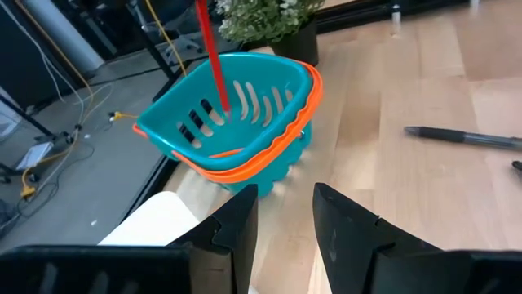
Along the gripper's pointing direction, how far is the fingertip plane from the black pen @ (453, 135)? 6.1 in
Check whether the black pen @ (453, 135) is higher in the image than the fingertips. Yes
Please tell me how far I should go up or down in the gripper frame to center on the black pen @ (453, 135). 0.8 in down
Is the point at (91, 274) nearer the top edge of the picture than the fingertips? No
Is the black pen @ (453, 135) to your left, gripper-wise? No
